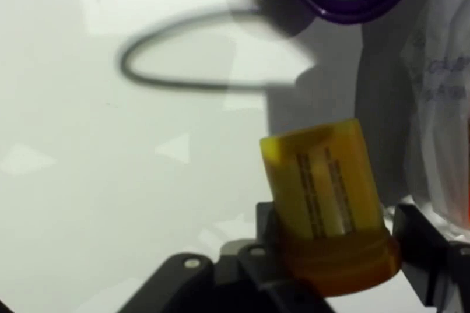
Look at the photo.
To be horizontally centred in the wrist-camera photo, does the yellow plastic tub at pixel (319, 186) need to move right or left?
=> left
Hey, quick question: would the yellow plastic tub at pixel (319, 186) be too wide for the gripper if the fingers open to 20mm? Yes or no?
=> yes
